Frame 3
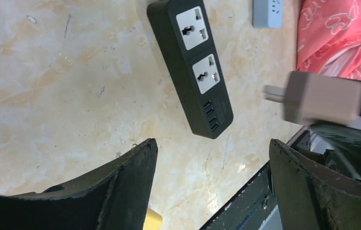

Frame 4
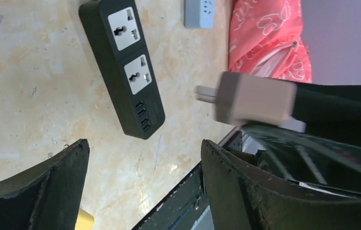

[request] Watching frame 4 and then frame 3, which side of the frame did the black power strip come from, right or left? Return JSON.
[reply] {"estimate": "left"}
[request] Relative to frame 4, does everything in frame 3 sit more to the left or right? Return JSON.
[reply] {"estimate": "right"}
